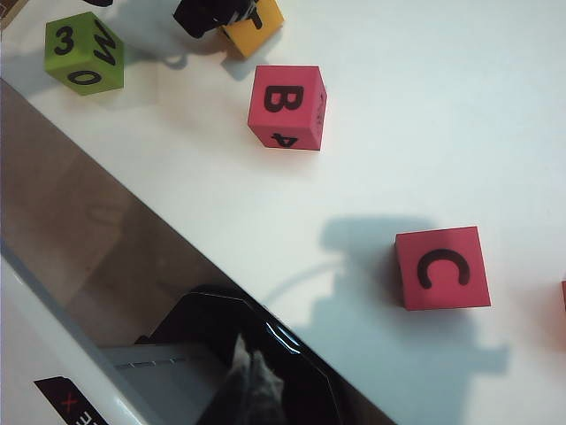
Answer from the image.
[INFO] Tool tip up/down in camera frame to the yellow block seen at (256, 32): up
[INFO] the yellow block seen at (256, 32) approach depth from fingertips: 32.9 cm
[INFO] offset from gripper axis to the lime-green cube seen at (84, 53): 18.1 cm left, then 1.2 cm up
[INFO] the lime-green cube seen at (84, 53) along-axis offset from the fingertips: 31.8 cm
